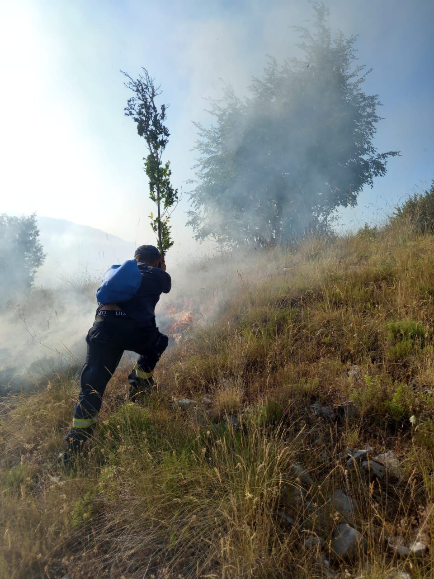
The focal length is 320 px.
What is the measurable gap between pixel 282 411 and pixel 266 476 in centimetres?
78

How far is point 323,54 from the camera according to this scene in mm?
10586

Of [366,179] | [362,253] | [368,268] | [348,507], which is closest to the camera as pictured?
[348,507]

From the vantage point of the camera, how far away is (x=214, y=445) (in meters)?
2.28

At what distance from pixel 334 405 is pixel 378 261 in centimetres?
294

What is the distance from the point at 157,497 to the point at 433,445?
5.86 ft

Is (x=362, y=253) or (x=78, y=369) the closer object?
(x=78, y=369)

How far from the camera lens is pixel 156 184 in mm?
4043

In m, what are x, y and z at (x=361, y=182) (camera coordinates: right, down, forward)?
(4.98, -3.66, 11.10)

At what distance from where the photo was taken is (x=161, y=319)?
22.1 feet

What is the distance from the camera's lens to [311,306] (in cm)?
425

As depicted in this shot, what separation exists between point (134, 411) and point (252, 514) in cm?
149

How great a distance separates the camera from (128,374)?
4.08m

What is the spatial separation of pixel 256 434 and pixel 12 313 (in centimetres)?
798

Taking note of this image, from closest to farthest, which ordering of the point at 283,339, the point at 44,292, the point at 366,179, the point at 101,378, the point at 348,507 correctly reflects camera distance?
the point at 348,507
the point at 101,378
the point at 283,339
the point at 44,292
the point at 366,179

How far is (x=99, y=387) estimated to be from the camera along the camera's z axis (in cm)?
290

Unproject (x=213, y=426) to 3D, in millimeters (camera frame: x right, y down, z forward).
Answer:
(-31, 1097, 2582)

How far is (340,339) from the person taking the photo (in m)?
3.41

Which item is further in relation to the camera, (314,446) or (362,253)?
(362,253)

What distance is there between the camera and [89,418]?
2.82m

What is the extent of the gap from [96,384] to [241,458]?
1.54 m

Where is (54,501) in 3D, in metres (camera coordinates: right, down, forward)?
(-1.08, 1.41, 2.15)

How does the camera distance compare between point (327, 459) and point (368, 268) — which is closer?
point (327, 459)
